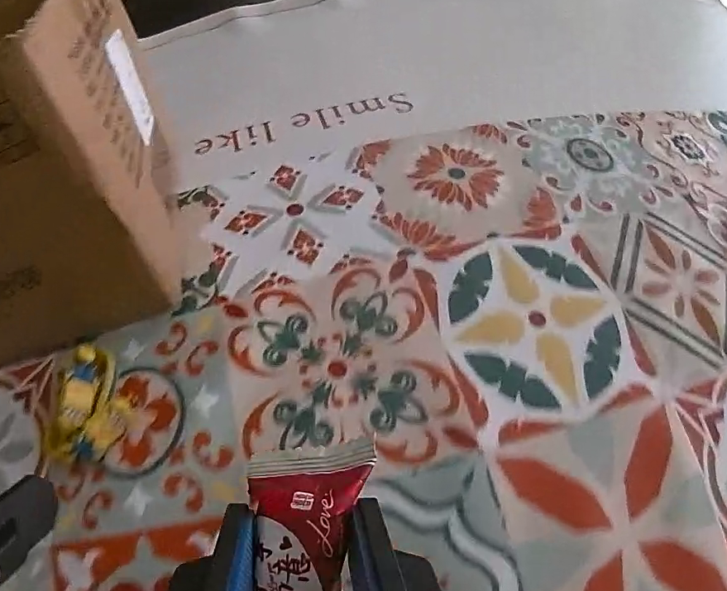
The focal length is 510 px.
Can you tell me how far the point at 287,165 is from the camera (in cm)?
29.2

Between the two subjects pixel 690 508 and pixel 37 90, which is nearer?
pixel 37 90

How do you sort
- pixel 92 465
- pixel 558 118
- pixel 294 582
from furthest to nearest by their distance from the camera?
1. pixel 558 118
2. pixel 92 465
3. pixel 294 582

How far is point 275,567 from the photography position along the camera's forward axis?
0.317 feet

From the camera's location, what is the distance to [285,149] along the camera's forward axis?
30.1 cm

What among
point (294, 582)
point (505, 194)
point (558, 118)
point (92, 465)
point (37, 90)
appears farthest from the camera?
point (558, 118)

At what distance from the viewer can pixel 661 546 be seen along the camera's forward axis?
0.156 m

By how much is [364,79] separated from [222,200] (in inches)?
5.83

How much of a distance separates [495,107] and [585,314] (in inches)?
6.51

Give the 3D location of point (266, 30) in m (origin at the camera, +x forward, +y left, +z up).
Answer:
(0.421, 0.080, 0.249)

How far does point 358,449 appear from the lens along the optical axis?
0.382 ft

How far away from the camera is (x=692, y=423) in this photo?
0.184 m

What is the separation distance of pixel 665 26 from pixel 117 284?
0.571 m

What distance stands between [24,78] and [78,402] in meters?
0.133

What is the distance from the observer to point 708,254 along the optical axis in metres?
0.238

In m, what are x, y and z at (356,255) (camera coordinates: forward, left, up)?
(0.245, 0.003, 0.019)

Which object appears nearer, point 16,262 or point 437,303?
point 16,262

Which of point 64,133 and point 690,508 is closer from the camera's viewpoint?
point 64,133

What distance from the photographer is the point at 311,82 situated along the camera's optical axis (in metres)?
0.349

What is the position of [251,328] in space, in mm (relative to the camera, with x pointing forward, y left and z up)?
(224, 50, -14)

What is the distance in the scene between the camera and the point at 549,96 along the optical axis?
0.326 metres

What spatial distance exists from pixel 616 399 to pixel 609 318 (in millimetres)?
41

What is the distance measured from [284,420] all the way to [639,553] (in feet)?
0.499
